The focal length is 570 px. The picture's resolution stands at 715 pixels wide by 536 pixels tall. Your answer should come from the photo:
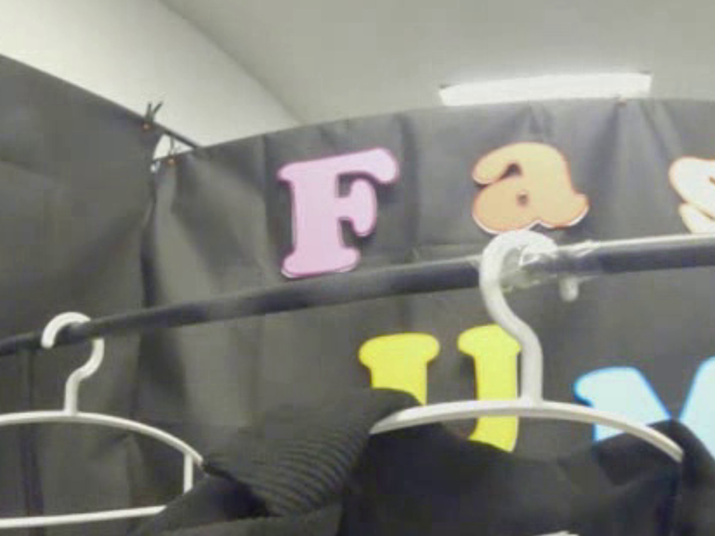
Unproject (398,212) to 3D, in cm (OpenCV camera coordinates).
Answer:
(10.1, -15.5, 134.5)

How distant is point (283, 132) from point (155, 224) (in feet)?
1.545

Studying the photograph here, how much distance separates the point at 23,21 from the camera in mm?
1716

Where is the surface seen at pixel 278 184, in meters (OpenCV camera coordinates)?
(-0.202, -0.256, 1.460)

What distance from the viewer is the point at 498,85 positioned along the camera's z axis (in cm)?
332.3

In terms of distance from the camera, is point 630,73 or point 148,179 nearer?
point 148,179

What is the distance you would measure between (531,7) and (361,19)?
964 millimetres

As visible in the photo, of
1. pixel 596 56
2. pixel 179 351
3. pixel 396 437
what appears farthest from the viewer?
pixel 596 56

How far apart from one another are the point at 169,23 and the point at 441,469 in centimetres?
316.3

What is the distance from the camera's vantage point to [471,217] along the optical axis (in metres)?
1.293

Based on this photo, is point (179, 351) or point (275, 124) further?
point (275, 124)

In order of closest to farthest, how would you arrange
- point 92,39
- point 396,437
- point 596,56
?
point 396,437, point 92,39, point 596,56

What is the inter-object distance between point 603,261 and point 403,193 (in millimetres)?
1100

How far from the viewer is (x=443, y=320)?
1.153 meters

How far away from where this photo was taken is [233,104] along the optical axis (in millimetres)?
3082

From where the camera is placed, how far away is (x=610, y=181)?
1.235 meters

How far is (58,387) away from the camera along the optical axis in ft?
3.345

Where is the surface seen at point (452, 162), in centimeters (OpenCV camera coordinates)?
(24.0, -30.5, 136.0)

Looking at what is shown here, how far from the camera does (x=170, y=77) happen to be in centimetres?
255.5

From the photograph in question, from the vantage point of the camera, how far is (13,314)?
0.992m

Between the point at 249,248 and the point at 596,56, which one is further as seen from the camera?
the point at 596,56

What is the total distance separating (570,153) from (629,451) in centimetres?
112.6

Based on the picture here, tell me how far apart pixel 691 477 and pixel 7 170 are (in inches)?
54.16
